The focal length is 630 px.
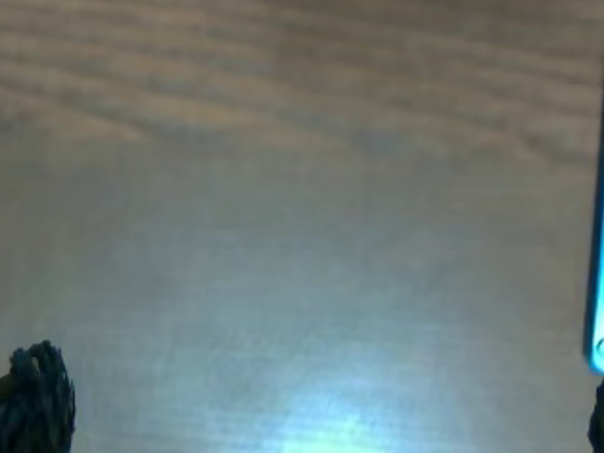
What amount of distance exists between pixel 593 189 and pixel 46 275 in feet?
0.82

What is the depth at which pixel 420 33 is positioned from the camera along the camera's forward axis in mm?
270

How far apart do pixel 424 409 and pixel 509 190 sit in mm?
107

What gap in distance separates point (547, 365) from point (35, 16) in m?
0.28

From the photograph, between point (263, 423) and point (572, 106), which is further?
point (263, 423)

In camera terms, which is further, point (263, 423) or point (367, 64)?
point (263, 423)

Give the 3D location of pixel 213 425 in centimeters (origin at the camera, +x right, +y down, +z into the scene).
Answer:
(-4.0, 9.0, 29.4)

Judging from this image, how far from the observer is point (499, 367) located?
0.29 metres

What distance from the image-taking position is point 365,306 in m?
0.28

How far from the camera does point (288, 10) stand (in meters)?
0.27

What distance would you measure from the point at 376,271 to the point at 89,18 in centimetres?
17.0

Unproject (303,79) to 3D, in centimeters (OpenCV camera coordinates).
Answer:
(0.1, -6.5, 27.4)

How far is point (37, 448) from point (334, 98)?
0.21 metres

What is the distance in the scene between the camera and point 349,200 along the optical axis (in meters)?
0.28

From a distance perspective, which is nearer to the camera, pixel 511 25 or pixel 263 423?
pixel 511 25

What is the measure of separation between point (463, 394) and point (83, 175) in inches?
7.82

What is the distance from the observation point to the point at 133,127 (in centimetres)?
27.9

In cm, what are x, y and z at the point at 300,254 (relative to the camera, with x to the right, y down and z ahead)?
(0.0, 1.2, 28.3)

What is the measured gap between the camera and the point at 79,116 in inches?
10.99

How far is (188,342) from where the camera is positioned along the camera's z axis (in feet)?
0.95

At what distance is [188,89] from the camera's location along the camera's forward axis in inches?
10.88
